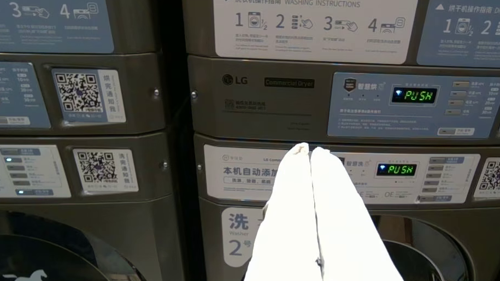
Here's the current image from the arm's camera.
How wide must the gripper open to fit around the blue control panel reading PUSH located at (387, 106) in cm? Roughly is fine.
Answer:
10 cm
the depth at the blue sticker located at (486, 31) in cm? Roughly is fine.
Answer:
52 cm
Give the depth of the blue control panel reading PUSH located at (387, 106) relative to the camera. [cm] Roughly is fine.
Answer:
57 cm
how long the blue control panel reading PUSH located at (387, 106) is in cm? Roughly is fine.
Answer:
28 cm
